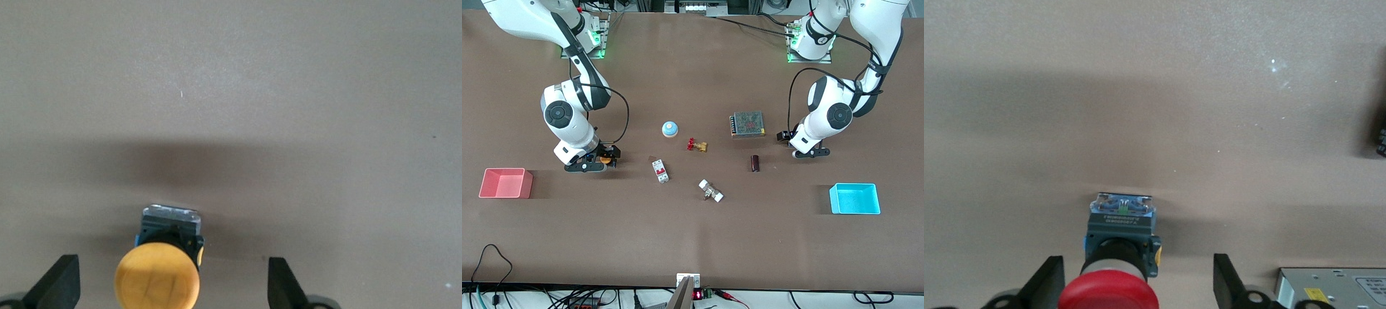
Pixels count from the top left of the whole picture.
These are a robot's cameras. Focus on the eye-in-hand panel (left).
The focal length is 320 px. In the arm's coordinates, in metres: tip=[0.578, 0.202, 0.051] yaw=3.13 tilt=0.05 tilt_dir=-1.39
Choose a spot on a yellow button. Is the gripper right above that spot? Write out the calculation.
Yellow button: pixel (157, 284)
Where the gripper would land: (177, 265)
Error right in the image ≈ -0.007 m
Error up in the image ≈ 0.001 m
Image right, in the arm's axes = (cos(yaw), sin(yaw)) = (cos(3.13), sin(3.13)) = (-1.000, 0.012)
Image up, in the arm's axes = (-sin(yaw), cos(yaw)) = (-0.012, -1.000)
Move = error right * image right + error up * image up = -0.007 * (-1.000, 0.012) + 0.001 * (-0.012, -1.000) = (0.007, -0.001) m
Goal = tip + move = (0.578, 0.202) + (0.007, -0.001) = (0.585, 0.201) m
Distance to move = sqrt(0.007^2 + (-0.001)^2) = 0.007 m
Lined up (within 0.02 m)? 0.007 < 0.02, so yes
